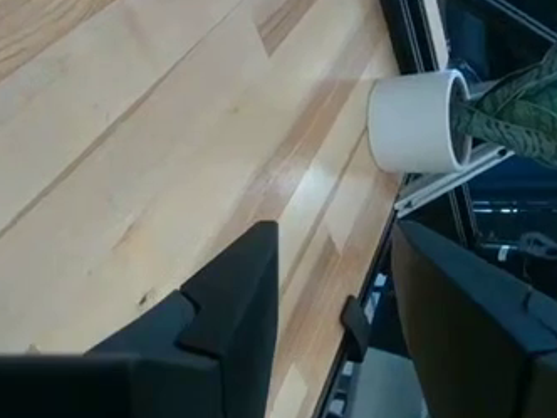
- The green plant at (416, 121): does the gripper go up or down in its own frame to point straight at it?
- Move the gripper down.
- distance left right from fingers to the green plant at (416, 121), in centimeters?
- Maybe 10.1 cm right.
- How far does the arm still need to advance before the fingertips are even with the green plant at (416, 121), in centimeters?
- 37.1 cm.
